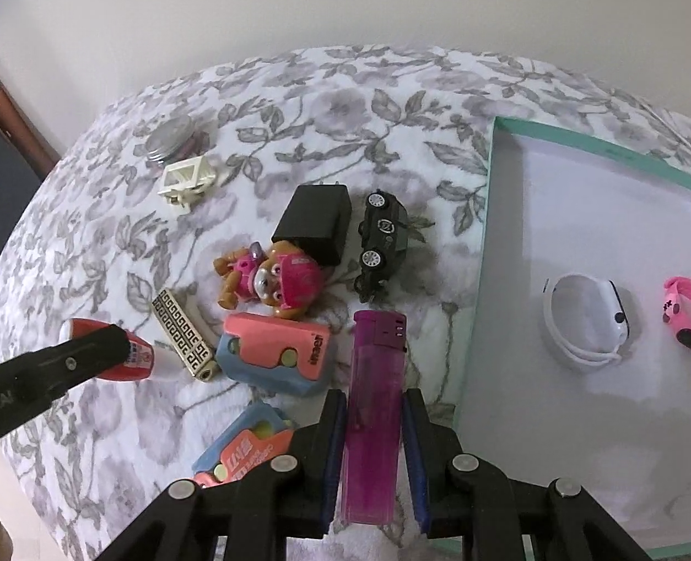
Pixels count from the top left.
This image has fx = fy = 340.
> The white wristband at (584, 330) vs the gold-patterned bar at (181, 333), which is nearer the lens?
the white wristband
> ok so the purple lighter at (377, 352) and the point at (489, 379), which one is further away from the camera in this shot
the point at (489, 379)
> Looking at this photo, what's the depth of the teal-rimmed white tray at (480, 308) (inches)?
7.3in
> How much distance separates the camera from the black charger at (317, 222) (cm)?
20.9cm
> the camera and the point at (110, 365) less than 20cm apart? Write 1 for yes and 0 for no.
1
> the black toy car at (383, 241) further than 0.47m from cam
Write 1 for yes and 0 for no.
0
